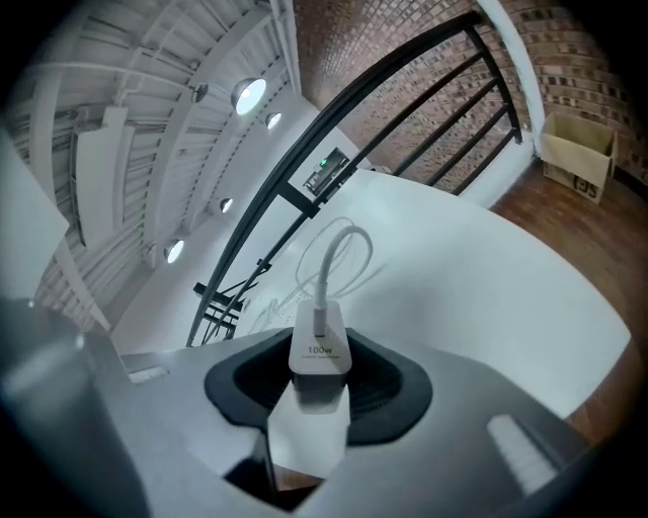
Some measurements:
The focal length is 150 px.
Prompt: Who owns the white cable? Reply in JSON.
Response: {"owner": null, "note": "The photo can't show who owns the cable."}

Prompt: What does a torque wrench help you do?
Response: It helps you tighten a bolt or nut to a set torque.

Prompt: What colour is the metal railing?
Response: The metal railing is black.

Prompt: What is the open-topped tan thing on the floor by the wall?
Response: It is a cardboard box.

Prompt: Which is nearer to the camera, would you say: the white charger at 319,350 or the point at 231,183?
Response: The white charger at 319,350.

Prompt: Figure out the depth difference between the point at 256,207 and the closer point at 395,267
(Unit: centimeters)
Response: ~49.2 cm.

